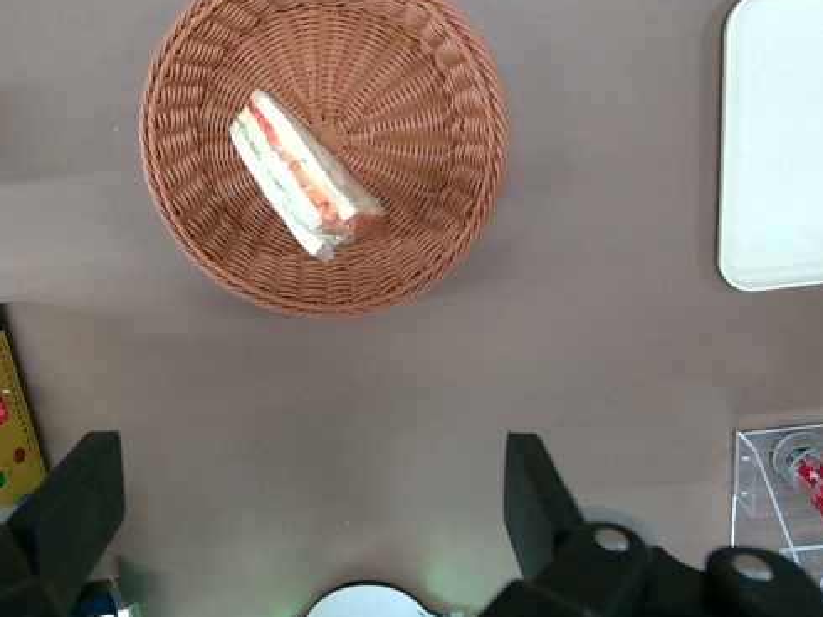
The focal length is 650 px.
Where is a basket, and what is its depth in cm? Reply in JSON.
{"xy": [197, 209], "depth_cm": 55.7}
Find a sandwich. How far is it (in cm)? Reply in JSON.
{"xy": [299, 174], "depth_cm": 48.2}
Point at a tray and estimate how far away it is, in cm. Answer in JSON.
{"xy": [817, 143], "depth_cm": 56.4}
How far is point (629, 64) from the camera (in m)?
0.55
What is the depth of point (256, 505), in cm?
67.8
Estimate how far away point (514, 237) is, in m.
0.59
